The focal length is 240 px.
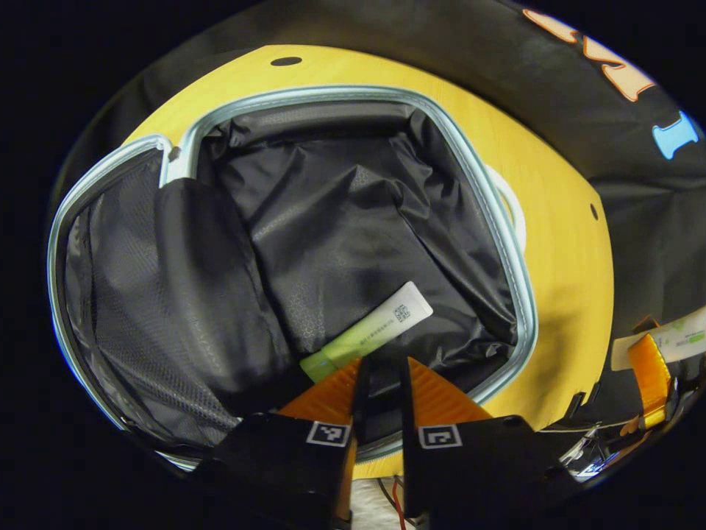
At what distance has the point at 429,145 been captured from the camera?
0.626 ft

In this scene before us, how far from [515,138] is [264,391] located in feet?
1.865

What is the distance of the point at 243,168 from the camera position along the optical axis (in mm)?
182

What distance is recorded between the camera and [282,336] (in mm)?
161

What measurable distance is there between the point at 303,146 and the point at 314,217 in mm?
84

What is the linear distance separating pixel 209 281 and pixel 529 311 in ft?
0.753

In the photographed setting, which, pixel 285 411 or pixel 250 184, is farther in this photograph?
pixel 250 184

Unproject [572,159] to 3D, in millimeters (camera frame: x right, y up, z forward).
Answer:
(568, 336, 357)

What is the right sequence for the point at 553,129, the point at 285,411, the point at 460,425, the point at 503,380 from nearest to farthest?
the point at 460,425 < the point at 285,411 < the point at 503,380 < the point at 553,129

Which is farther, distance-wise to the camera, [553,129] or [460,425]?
[553,129]

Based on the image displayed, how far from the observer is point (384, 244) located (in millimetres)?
202

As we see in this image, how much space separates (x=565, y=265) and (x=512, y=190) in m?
0.203

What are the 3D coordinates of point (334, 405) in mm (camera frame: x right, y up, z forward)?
(-11, -71, 89)

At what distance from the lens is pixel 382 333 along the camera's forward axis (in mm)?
176

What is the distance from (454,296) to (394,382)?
10.6 cm

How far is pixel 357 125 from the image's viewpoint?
0.189 m

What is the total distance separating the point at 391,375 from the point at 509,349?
109 mm

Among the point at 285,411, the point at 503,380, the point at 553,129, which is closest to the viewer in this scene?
the point at 285,411

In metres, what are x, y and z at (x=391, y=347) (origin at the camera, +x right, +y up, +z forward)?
(0.030, -0.078, 0.183)

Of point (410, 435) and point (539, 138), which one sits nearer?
point (410, 435)

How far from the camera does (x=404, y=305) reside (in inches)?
7.25

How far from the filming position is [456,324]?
202mm

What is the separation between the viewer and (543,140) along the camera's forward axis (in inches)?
13.93
